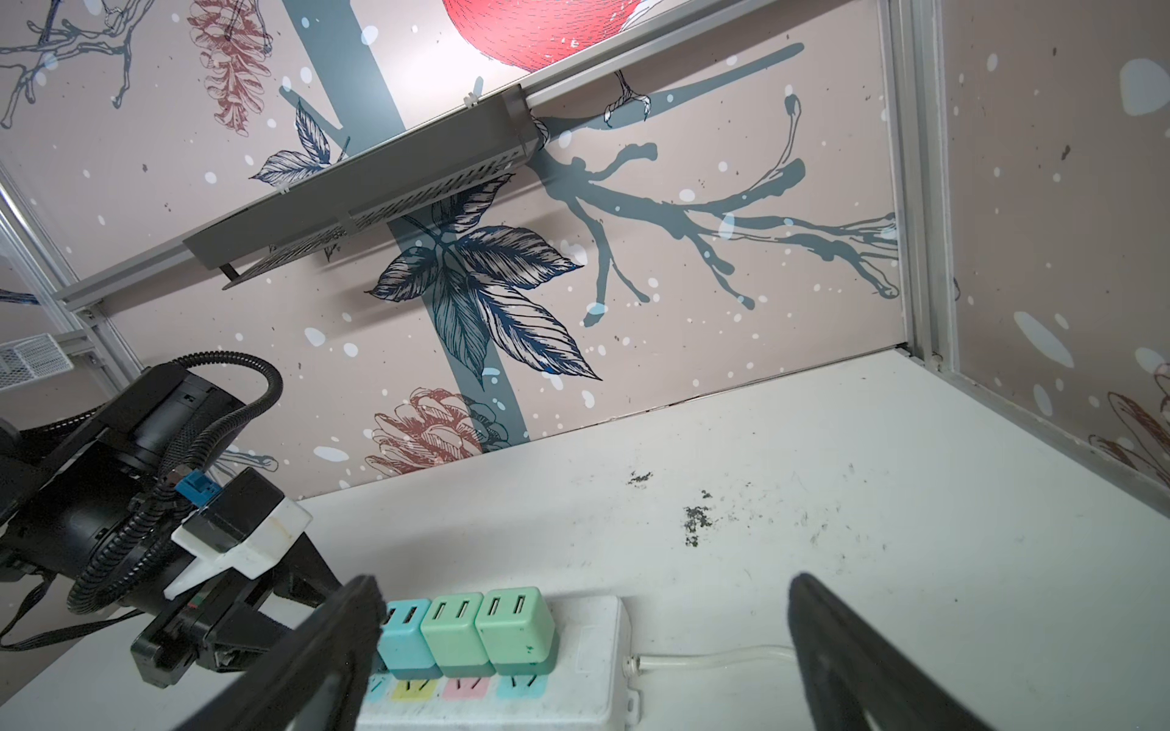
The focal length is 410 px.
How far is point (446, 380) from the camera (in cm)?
66.5
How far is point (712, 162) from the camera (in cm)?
51.7
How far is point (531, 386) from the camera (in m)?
0.649
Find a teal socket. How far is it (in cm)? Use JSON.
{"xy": [514, 620], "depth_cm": 25.0}
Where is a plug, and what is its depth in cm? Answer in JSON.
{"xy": [404, 650], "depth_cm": 27.4}
